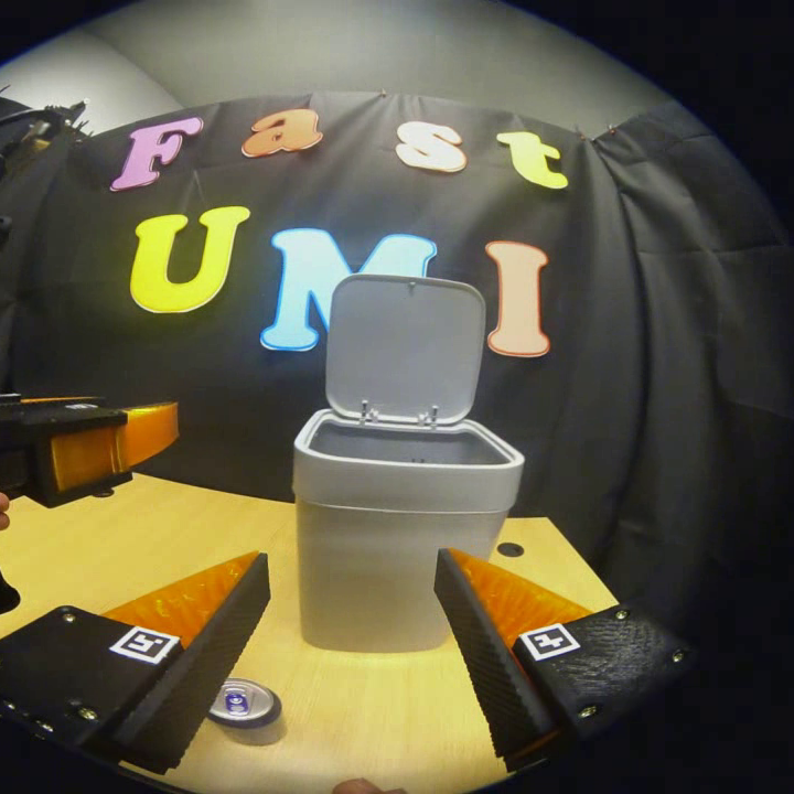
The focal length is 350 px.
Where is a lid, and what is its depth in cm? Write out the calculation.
Pixel: (406, 318)
Endpoints: (326, 343), (481, 355)
Span in the image = √((481 - 326)² + (355 - 343)²) = 155 px
True span ≈ 19.9 cm
Depth = focal length · true span / span in the image = 350 · 19.9 / 155 = 44.9 cm
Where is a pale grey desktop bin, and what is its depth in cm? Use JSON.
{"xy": [406, 475], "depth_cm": 24.1}
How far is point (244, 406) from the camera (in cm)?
71.1
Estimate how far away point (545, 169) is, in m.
0.648
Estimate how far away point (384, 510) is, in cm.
24.7
